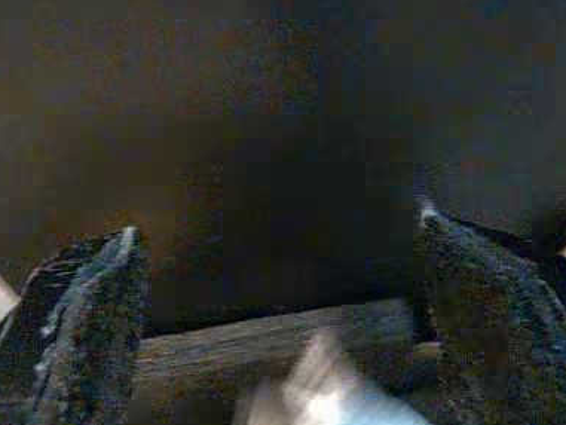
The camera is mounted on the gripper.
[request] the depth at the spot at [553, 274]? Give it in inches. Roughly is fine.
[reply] 3
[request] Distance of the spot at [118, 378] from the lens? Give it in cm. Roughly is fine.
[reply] 9
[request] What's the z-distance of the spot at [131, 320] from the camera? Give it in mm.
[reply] 95
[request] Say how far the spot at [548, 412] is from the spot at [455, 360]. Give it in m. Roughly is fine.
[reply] 0.03
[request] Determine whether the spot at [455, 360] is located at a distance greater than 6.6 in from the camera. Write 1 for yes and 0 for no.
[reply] 0
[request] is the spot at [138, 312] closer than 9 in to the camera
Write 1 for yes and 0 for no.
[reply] 1
